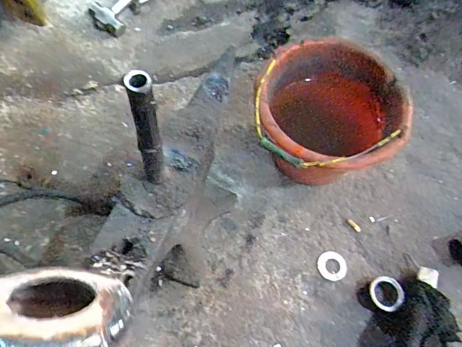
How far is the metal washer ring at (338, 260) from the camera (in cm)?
70.9
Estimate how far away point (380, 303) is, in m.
0.655
